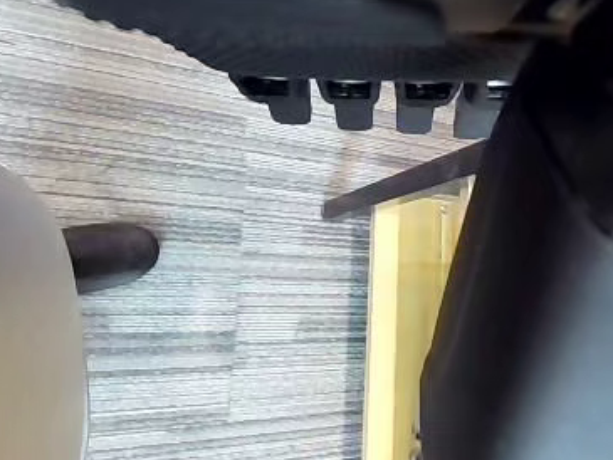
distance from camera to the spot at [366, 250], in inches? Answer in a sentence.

In this image, the depth of the spot at [366, 250] is roughly 24.9 in.

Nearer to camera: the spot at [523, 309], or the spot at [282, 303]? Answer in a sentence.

Of the spot at [523, 309] and the spot at [282, 303], the one in front from the camera's view is the spot at [523, 309].

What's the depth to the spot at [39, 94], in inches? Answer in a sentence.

The spot at [39, 94] is at a depth of 21.0 in.

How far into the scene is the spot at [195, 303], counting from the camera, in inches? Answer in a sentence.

The camera is separated from the spot at [195, 303] by 22.7 in.

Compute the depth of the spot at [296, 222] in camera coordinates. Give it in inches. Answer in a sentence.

The picture puts the spot at [296, 222] at a depth of 23.9 in.

